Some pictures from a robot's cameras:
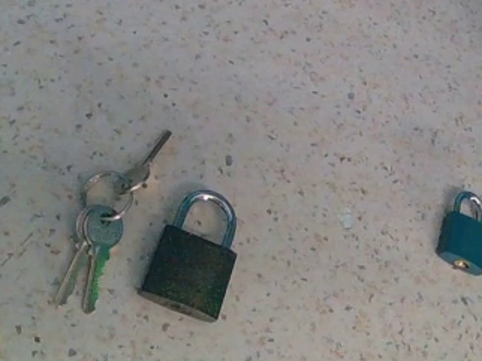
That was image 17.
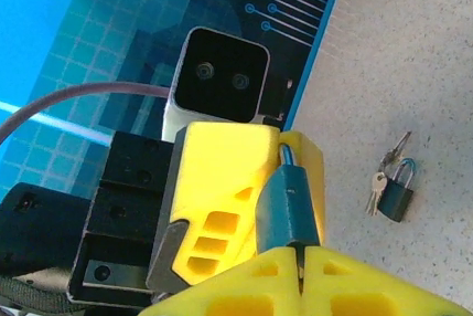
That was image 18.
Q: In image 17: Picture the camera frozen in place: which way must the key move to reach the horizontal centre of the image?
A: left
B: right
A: B
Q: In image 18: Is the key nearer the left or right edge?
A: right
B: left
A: A
